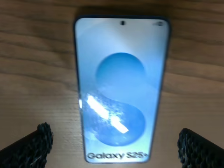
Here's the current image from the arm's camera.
### Who's farther from the camera here, the spot at 46,104 or the spot at 171,24? Answer in JSON.
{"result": "spot at 46,104"}

### Range to the phone @ 120,89, in inches? Answer in JSON.
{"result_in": 5.4}

### Along the viewing direction, how far away is the spot at 218,100, in inches? Answer in JSON.
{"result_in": 6.2}

### The spot at 98,113 — depth, in inches? Answer in JSON.
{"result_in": 5.8}

